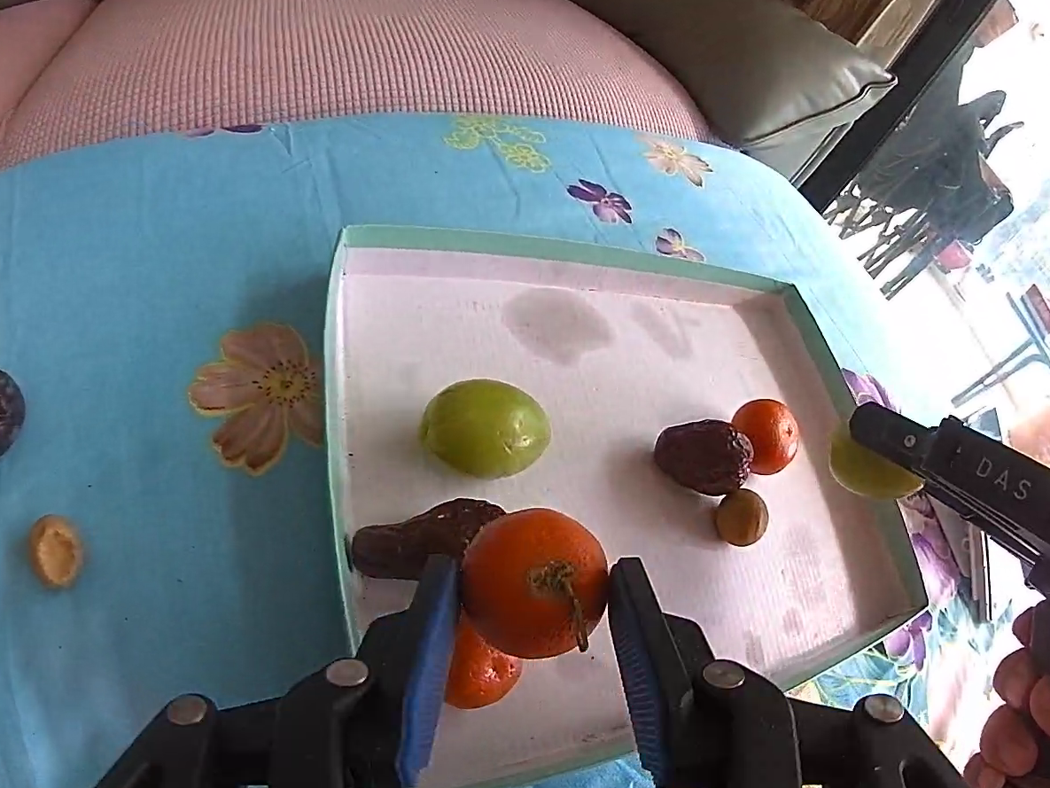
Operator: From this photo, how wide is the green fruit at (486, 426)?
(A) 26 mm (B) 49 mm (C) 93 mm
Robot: (B)
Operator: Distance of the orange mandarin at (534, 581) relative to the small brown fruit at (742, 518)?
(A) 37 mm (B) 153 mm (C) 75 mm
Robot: (B)
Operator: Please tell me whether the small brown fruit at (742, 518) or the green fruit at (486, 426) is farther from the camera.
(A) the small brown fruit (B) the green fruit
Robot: (A)
